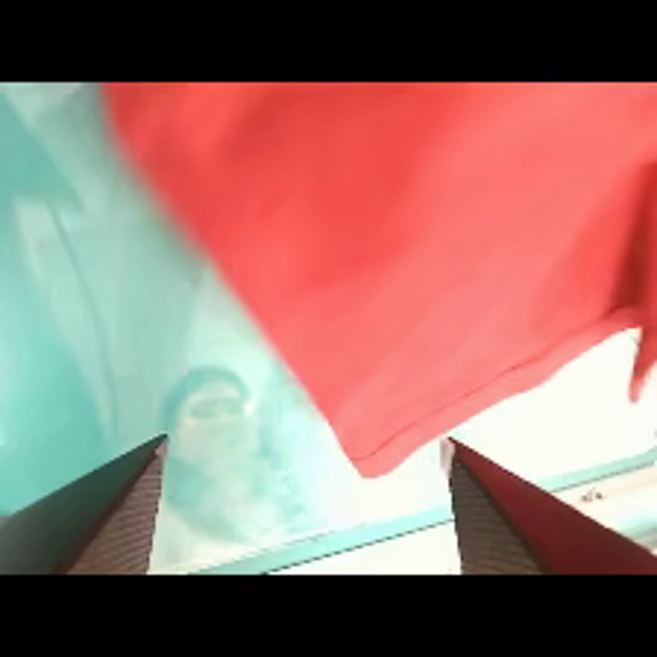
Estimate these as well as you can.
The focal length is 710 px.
Now determine: pixel (133, 318) or pixel (582, 359), which is farther from the camera?
Pixel (582, 359) is deeper.
Estimate the distance between the camera and pixel (268, 344).
It's about 10.2 inches away.
Along the viewing direction, how far away is pixel (39, 162)?
Estimated at 7.1 inches.
Say which is nearer to the lens: pixel (285, 350) or pixel (365, 459).
Should be pixel (285, 350).
